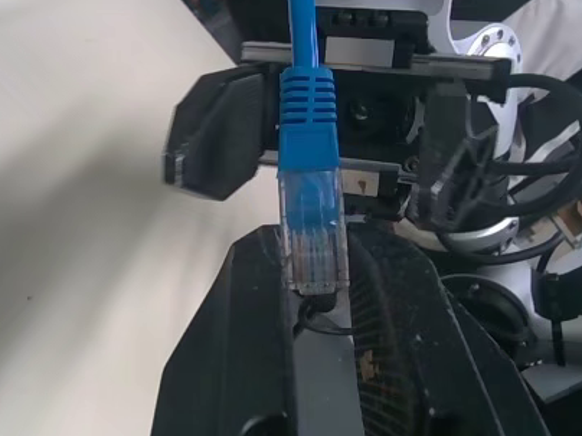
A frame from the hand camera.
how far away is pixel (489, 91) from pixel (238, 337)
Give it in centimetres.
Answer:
14.0 cm
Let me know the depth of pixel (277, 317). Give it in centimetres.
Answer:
7.1 cm
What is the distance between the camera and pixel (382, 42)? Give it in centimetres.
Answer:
17.8 cm
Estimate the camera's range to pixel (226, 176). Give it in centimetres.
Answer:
14.0 cm
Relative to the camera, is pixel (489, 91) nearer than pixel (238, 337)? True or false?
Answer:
False
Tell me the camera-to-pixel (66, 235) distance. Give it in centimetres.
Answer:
25.6 cm
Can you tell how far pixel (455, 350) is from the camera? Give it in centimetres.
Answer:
6.7 cm
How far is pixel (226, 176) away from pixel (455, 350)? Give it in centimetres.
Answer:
8.5 cm
